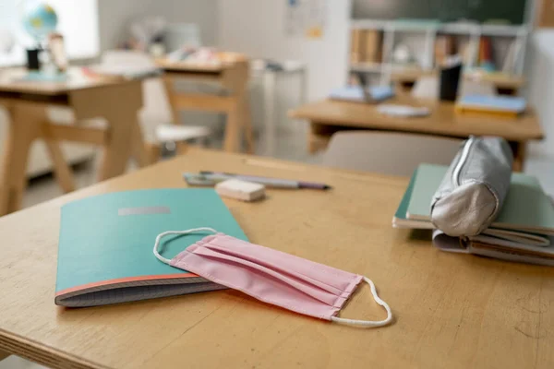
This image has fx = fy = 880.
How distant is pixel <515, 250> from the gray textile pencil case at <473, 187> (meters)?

0.083

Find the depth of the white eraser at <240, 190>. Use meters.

1.048

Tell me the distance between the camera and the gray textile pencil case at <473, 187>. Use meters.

0.874

